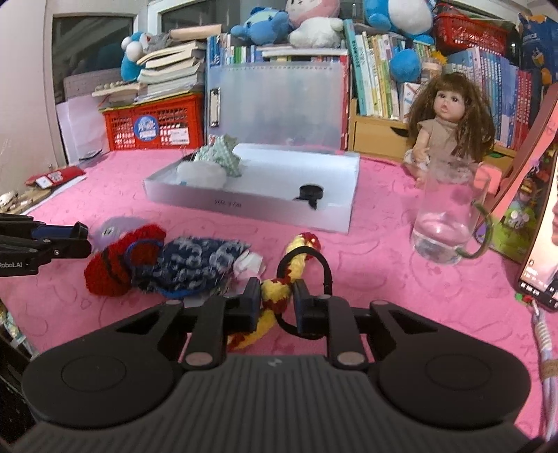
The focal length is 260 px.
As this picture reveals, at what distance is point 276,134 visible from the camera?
1.907 ft

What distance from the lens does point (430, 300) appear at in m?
0.195

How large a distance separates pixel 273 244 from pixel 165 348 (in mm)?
209

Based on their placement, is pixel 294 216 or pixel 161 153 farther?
pixel 161 153

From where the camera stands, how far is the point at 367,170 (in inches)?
18.29

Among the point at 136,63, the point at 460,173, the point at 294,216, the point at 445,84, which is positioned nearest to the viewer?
the point at 460,173

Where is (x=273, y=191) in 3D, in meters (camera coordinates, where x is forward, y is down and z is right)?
(0.380, -0.046, -0.004)

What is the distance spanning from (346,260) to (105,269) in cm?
22.3

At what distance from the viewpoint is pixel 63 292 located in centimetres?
19.5

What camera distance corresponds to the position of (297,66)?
1.654 ft

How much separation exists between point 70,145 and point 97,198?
1.274ft

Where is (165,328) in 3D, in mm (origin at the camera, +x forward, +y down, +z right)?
(68, 32, -33)

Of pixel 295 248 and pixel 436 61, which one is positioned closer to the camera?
pixel 295 248

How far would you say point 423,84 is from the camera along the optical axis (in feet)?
1.445

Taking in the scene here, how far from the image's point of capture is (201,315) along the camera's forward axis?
0.078m

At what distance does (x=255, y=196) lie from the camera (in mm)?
296

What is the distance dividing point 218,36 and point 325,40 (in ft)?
0.837
